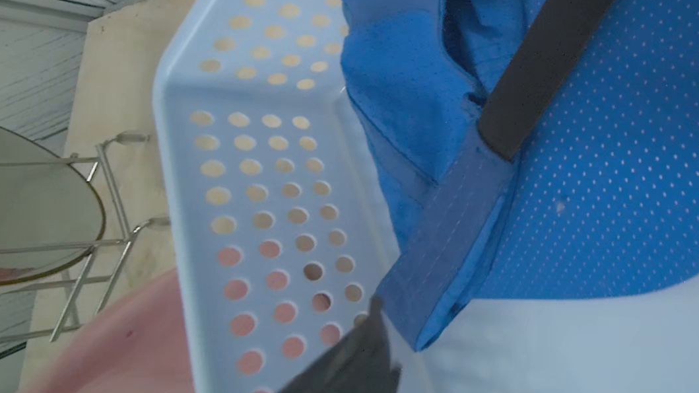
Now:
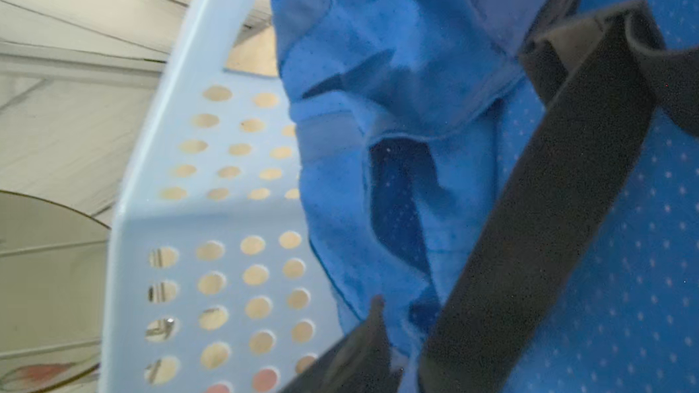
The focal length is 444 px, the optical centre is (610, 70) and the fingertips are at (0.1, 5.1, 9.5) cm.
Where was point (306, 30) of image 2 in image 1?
out of view
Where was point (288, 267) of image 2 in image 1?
[302, 141]
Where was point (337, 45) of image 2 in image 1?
out of view
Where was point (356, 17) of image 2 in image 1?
out of view
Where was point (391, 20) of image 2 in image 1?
out of view
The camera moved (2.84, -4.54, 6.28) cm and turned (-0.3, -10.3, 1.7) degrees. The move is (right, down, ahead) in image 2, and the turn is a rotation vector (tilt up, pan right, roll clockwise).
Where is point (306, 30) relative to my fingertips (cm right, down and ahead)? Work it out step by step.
In image 1: out of view, so can't triangulate
Estimated depth ~ 13.1 cm
Right of the camera = (x - centre x) * depth / focal length = (306 - 610) * 13.1 / 444 = -9.0 cm
Down from the camera = (y - centre y) * depth / focal length = (30 - 70) * 13.1 / 444 = -1.2 cm
From the fingertips = (right, down, depth) - fingertips = (-9.0, -1.2, 13.1) - (0.1, 5.1, 9.5) = (-9.1, -6.3, 3.6) cm
If I closed now, would that point be between the fingertips? no
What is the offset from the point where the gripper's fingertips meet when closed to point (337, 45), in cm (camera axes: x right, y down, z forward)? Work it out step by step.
In image 1: out of view, so can't triangulate
Estimated depth ~ 12.9 cm
Right of the camera = (x - centre x) * depth / focal length = (337 - 610) * 12.9 / 444 = -7.9 cm
Down from the camera = (y - centre y) * depth / focal length = (45 - 70) * 12.9 / 444 = -0.7 cm
From the fingertips = (right, down, depth) - fingertips = (-7.9, -0.7, 12.9) - (0.1, 5.1, 9.5) = (-8.0, -5.8, 3.4) cm
If I closed now, would that point be between the fingertips? no
